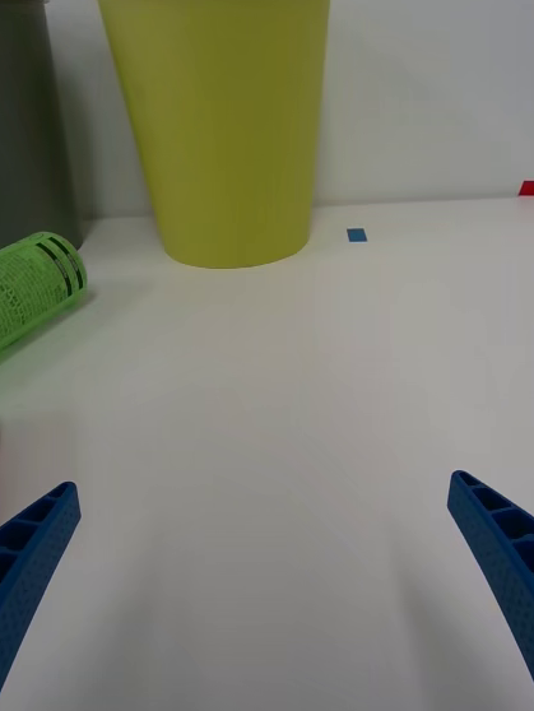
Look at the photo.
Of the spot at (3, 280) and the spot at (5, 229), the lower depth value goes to the spot at (3, 280).
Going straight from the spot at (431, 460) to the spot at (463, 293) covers 20.0 cm.
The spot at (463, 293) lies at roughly 41.7 cm from the camera.
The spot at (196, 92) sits 38.4 cm from the camera.
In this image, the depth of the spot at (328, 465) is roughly 26.7 cm.
